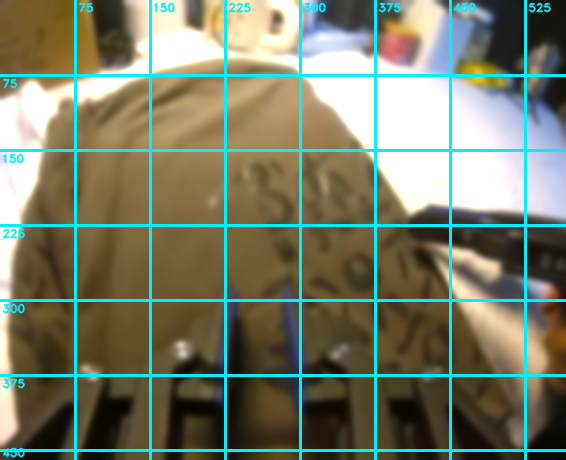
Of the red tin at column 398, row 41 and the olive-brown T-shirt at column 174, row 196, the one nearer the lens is the olive-brown T-shirt.
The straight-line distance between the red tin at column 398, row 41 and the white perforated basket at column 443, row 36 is 8.1 centimeters.
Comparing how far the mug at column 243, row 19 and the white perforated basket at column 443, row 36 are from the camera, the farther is the white perforated basket.
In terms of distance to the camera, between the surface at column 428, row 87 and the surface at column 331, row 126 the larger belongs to the surface at column 428, row 87.
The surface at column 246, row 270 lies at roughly 15.3 centimeters from the camera.
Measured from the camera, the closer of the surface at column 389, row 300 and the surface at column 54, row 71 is the surface at column 389, row 300.
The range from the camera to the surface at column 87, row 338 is 11.3 centimeters.
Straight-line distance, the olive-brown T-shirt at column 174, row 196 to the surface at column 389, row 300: 13.7 centimeters.
